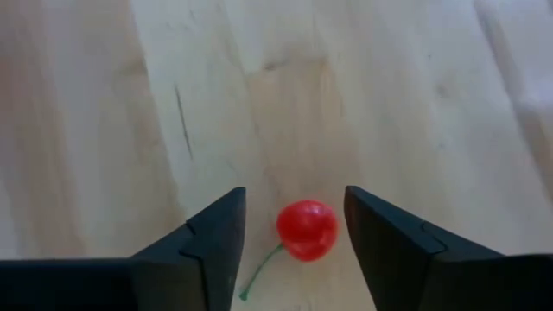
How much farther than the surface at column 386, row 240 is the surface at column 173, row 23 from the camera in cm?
6.6
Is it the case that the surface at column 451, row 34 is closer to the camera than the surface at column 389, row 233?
No
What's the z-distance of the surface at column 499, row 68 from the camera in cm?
14.8
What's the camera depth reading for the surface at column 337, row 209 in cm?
13.4
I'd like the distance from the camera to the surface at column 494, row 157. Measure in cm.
14.2
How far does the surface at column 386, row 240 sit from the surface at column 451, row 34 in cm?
13.1
